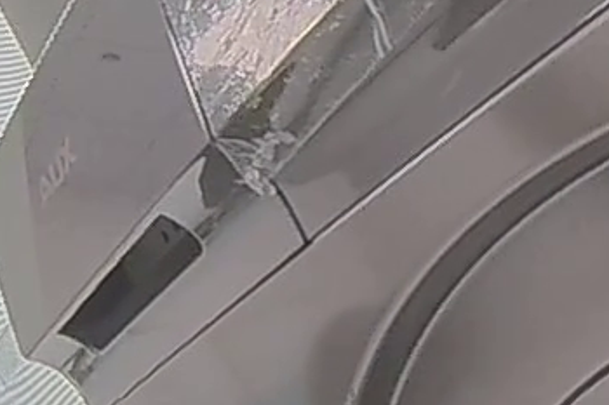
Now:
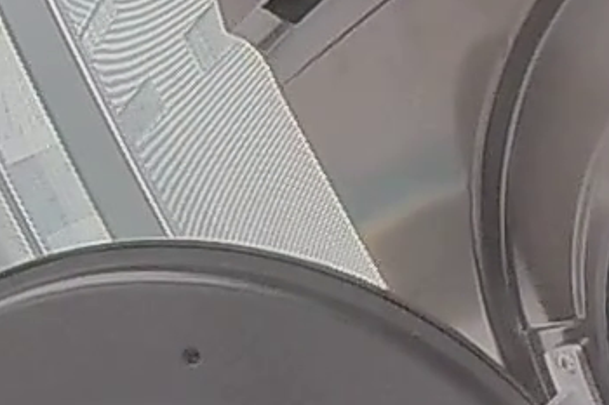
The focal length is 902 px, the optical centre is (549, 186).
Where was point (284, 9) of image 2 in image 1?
[84, 335]
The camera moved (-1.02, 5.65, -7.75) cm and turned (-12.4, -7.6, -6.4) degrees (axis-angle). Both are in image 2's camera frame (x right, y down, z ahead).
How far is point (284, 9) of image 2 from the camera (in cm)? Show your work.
In image 1: (84, 335)
Lens distortion: too large to triangulate
Depth ≈ 45.5 cm
